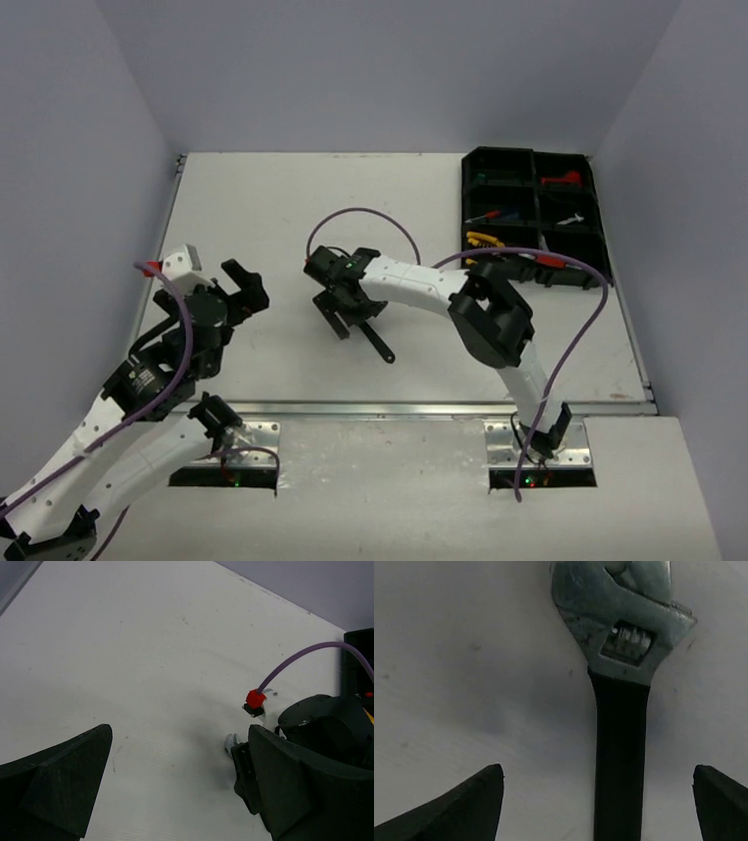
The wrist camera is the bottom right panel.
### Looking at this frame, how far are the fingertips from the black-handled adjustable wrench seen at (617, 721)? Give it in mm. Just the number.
23

